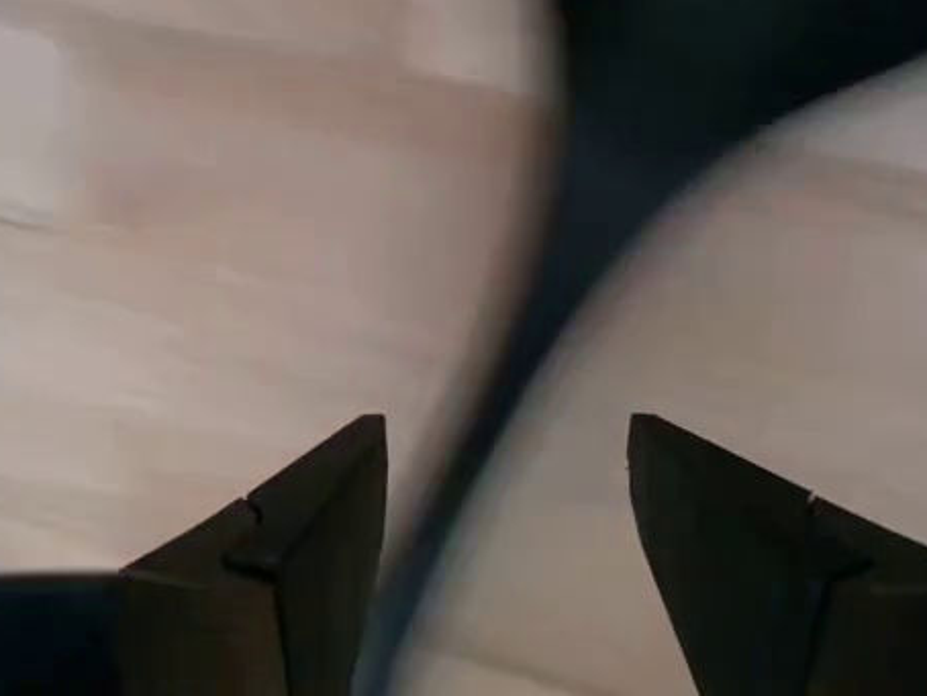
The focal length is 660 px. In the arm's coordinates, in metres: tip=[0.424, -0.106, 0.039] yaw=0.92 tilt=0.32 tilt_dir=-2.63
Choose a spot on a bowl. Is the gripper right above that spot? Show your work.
Bowl: pixel (752, 33)
Going straight down, the gripper lands at: (551, 376)
Error right in the image ≈ 0.036 m
Error up in the image ≈ 0.071 m
Image right, in the arm's axes = (cos(yaw), sin(yaw)) = (cos(0.92), sin(0.92)) = (0.606, 0.796)
Image up, in the arm's axes = (-sin(yaw), cos(yaw)) = (-0.796, 0.606)
Move = error right × image right + error up × image up = 0.036 × (0.606, 0.796) + 0.071 × (-0.796, 0.606) = (-0.035, 0.072) m
Goal = tip + move = (0.424, -0.106) + (-0.035, 0.072) = (0.389, -0.034) m
Length of the move = √((-0.035)² + 0.072²) = 0.080 m
Lined up (within 0.02 m)? 0.080 ≥ 0.02, so no
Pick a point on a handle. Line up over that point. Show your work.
Handle: pixel (497, 401)
Going straight down, the gripper lands at: (551, 376)
Error right in the image ≈ -0.012 m
Error up in the image ≈ -0.007 m
Image right, in the arm's axes = (cos(yaw), sin(yaw)) = (cos(0.92), sin(0.92)) = (0.606, 0.796)
Image up, in the arm's axes = (-sin(yaw), cos(yaw)) = (-0.796, 0.606)
Move = error right × image right + error up × image up = -0.012 × (0.606, 0.796) + (-0.007) × (-0.796, 0.606) = (-0.002, -0.014) m
Goal = tip + move = (0.424, -0.106) + (-0.002, -0.014) = (0.422, -0.120) m
Length of the move = √((-0.002)² + (-0.014)²) = 0.014 m
Lined up to begin with (within 0.02 m)? 0.014 < 0.02, so yes
